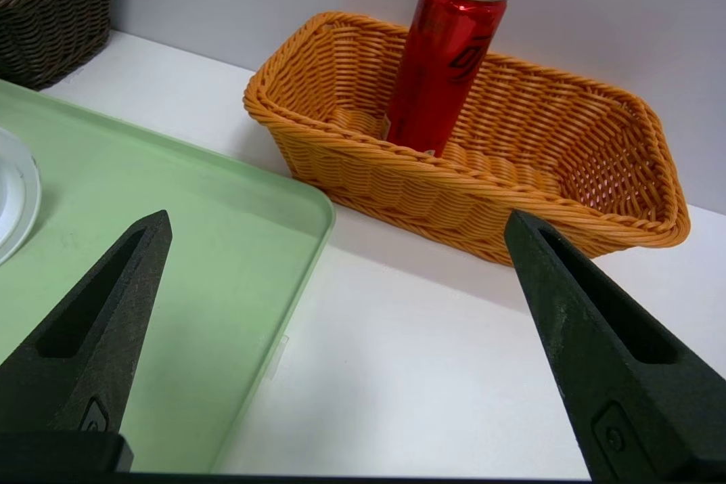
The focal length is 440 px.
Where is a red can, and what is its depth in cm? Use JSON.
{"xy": [455, 22], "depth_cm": 27.8}
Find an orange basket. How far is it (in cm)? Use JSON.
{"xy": [557, 154], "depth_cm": 39.2}
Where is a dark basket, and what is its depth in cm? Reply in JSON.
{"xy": [22, 39], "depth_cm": 37.3}
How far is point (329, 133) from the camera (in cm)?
27.7
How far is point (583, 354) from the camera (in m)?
0.083
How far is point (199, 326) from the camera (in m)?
0.272
